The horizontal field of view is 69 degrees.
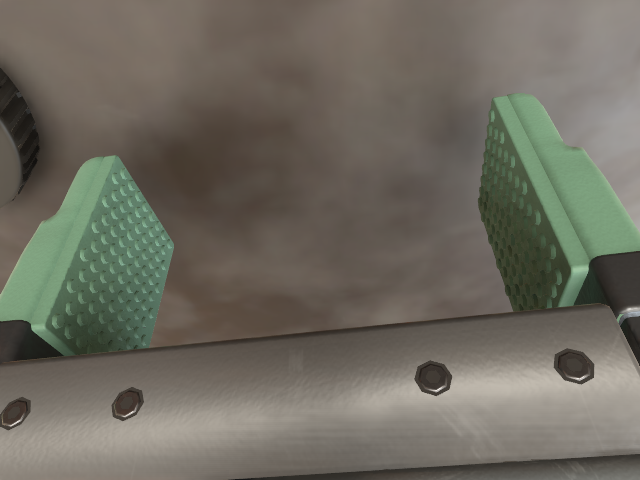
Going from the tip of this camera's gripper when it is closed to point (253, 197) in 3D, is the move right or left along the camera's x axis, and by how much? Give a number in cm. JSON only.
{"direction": "left", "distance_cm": 2.0}

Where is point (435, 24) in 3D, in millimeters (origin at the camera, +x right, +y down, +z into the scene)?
(29, -53, 115)

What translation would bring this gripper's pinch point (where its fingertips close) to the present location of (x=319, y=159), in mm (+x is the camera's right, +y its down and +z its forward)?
(3, -9, 16)

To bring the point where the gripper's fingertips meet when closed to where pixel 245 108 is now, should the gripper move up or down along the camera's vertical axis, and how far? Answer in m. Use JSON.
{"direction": "up", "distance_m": 0.021}

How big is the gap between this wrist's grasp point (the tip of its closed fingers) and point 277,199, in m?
0.032

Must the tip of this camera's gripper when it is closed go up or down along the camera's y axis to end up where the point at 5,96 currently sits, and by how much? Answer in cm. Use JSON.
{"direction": "up", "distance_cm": 2.1}

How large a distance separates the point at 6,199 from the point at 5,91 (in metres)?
0.035

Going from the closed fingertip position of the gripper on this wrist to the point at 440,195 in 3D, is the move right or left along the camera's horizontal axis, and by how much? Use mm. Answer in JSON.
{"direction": "right", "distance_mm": 44}

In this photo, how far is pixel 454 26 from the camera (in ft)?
0.377

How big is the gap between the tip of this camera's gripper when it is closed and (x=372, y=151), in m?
0.026

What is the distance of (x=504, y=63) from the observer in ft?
0.403

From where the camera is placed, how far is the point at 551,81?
0.127 metres

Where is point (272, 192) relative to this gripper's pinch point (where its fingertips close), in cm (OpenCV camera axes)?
(-1.3, 0.0, 2.7)

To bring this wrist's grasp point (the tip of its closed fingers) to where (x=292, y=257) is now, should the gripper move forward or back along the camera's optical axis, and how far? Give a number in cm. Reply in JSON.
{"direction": "forward", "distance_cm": 5.4}

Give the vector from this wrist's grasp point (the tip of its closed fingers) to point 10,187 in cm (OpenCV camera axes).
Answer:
(-8.8, 0.1, 0.5)

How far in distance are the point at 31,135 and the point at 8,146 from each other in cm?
1.0

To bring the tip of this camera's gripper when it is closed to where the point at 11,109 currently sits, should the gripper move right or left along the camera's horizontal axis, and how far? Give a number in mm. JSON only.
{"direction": "left", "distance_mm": 79}

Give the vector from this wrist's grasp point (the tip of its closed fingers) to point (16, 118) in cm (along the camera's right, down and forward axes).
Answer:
(-7.8, -1.6, -0.7)

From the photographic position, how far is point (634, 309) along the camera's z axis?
0.069m
